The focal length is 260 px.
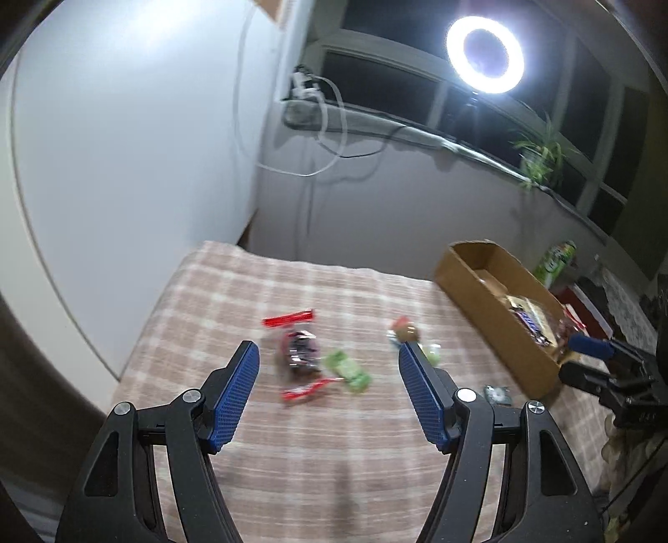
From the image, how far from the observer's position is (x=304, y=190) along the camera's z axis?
682mm

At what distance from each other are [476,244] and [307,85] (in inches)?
26.38

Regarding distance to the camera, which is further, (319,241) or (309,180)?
(319,241)

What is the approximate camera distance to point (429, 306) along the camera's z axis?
0.329 m

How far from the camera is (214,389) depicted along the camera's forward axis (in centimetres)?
7.6

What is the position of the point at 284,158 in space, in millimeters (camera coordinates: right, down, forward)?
(-120, -317, 624)

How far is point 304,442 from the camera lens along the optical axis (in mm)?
171

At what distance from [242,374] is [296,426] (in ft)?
0.397

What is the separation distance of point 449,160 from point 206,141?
2.011 feet

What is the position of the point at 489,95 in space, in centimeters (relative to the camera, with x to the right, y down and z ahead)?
(91.8, -105.1, 98.2)

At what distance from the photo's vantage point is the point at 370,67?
3.293 feet

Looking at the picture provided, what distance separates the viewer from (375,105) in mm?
1147

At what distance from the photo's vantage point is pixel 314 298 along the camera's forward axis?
0.297 m

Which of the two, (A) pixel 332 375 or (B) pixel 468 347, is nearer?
(A) pixel 332 375

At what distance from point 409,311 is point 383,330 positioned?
2.18 inches

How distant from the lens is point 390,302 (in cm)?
31.8

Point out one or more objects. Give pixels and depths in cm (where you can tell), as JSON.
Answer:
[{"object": "light green packet", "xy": [349, 370], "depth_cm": 23.2}, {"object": "box", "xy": [493, 301], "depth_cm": 27.5}, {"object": "ring light", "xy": [484, 54]}]
